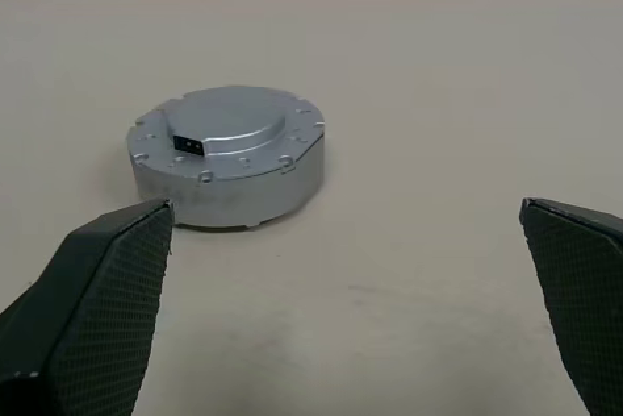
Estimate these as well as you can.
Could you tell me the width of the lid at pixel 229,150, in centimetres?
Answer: Around 8.5 centimetres
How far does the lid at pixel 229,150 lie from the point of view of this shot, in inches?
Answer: Around 8.5 inches
